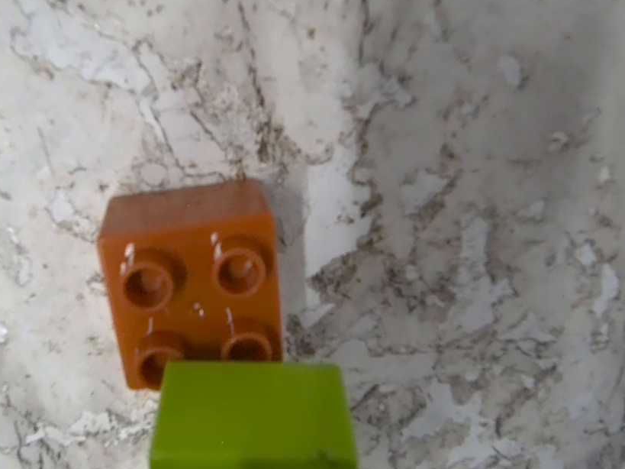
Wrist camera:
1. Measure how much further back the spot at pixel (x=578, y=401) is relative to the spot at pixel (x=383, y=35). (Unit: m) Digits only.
0.056
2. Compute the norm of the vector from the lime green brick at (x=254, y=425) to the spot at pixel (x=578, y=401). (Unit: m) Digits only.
0.120
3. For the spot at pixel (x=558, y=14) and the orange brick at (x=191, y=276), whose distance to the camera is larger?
spot at pixel (x=558, y=14)
